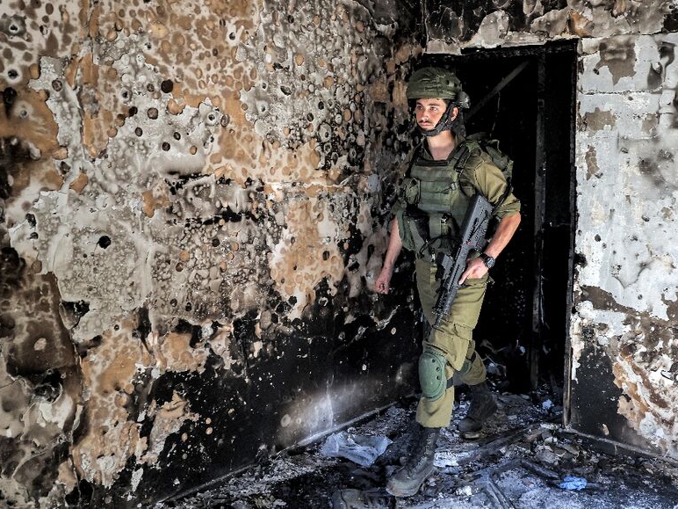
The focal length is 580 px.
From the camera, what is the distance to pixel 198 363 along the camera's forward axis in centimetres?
234

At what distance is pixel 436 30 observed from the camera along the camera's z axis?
9.87ft

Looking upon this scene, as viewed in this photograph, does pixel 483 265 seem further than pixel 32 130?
Yes

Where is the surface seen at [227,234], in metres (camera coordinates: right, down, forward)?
(-0.45, -0.08, 2.36)

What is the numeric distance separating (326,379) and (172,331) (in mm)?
914

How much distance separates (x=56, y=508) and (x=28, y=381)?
48 cm

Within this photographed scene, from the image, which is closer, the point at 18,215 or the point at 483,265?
the point at 18,215

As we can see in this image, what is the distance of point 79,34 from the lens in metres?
1.89

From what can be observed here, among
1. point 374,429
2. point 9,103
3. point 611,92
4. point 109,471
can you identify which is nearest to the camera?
point 9,103

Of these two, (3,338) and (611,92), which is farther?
(611,92)

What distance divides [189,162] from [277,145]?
1.41 feet

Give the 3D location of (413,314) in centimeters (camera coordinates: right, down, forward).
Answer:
(43, 35, 333)

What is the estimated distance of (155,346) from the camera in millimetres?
2210

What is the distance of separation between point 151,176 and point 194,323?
600mm

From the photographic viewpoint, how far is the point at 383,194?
3063 millimetres

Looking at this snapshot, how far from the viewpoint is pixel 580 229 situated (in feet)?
8.90

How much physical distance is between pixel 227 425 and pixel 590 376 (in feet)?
5.64

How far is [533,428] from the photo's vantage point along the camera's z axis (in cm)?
293

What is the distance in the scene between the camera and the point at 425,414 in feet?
8.40

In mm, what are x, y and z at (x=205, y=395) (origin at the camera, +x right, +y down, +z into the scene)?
(-545, 572, 2371)

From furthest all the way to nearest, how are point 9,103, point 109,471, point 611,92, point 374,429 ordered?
point 374,429 > point 611,92 > point 109,471 > point 9,103

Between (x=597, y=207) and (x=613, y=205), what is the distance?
0.23 ft

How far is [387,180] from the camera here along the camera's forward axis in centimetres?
308
